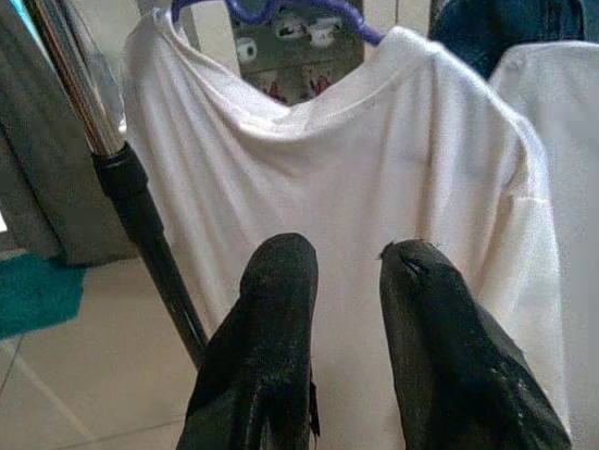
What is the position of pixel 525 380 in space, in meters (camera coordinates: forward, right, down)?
(0.060, 0.032, 0.022)

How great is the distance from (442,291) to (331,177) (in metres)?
0.241

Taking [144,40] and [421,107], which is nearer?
[421,107]

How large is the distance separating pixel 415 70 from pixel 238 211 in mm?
204

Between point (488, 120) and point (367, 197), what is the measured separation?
9.8 cm

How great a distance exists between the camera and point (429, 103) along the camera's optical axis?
238mm

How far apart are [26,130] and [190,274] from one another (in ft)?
2.861

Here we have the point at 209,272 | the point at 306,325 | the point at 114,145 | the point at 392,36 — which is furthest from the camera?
the point at 209,272

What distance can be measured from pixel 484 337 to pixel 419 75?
0.197 m

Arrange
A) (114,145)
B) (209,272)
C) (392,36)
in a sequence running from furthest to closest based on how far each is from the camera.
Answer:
1. (209,272)
2. (114,145)
3. (392,36)

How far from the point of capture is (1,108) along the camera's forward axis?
1.019 meters

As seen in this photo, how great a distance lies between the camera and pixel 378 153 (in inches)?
10.82

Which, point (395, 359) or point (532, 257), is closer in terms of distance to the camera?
point (395, 359)

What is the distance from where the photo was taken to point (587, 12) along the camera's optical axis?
348 mm

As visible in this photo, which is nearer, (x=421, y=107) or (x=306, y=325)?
(x=306, y=325)

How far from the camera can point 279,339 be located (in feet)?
0.216

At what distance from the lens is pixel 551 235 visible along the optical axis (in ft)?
0.808

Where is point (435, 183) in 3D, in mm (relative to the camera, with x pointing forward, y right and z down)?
(260, 81, -24)

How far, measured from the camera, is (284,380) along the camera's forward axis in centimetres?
6.1

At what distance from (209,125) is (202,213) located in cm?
8.9

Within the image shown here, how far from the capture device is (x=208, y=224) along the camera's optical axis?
0.405 metres

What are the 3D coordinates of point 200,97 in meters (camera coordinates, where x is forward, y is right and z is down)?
(0.331, -0.074, -0.095)

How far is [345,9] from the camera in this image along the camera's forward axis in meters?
0.243
